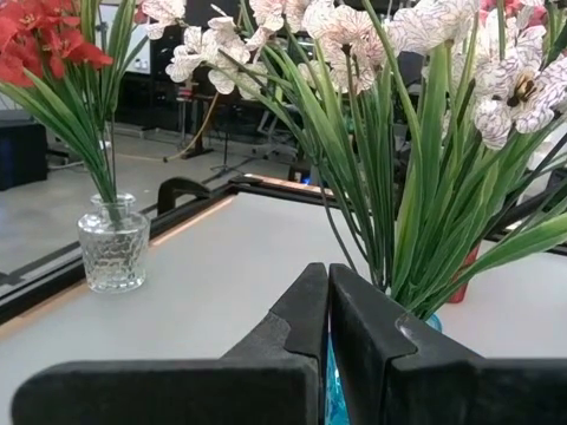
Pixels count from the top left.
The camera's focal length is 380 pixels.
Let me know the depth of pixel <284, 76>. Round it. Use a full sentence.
From the lens, pixel <284, 76> is about 0.21m away.

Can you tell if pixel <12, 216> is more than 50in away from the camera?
yes

